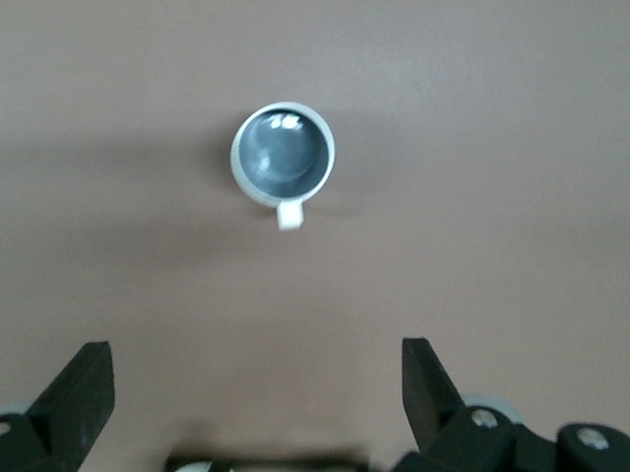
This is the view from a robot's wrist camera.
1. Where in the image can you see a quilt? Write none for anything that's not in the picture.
none
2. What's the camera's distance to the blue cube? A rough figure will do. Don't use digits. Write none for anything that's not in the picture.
none
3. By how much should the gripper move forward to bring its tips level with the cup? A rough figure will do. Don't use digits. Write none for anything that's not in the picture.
thirty centimetres
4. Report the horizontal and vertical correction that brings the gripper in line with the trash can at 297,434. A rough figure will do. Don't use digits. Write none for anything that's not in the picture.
none
